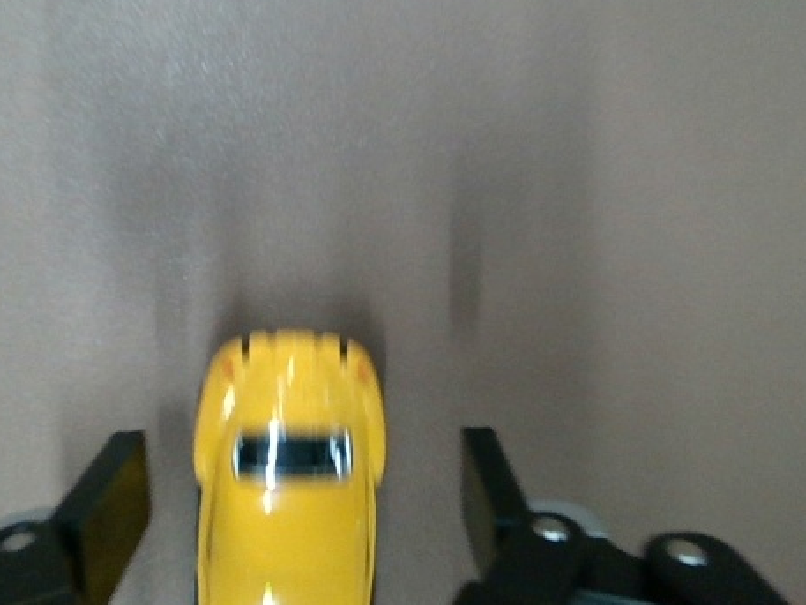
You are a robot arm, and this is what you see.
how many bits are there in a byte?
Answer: eight bits
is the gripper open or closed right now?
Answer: it's open
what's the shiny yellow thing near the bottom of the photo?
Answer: it's a yellow toy car with a dark window.
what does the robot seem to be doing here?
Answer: it looks like it's lining up to pick up a toy car.
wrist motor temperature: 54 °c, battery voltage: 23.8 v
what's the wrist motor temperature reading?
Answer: the wrist motor is at 54 °c.
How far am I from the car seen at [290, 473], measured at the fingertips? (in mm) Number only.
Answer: 26
